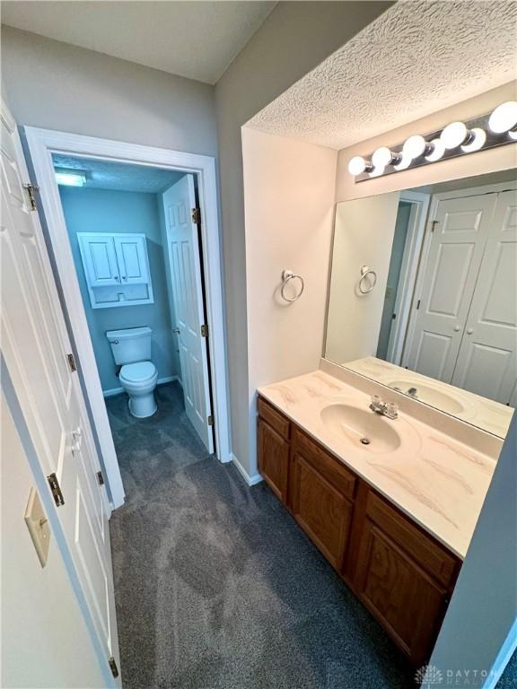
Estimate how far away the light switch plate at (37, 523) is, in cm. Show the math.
Edge pixels: (32, 488), (43, 568)
True span ≈ 17.0 cm
Apparent span = √((43 - 32)² + (568 - 488)²) = 81 px
Focal length ≈ 280 px
Depth = focal length · true span / apparent span = 280 · 17.0 / 81 = 58.8 cm
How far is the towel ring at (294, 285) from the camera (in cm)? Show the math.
Edge pixels: (290, 270), (290, 303)
True span ≈ 21.0 cm
Apparent span = 303 - 270 = 33 px
Depth = focal length · true span / apparent span = 280 · 21.0 / 33 = 178.2 cm
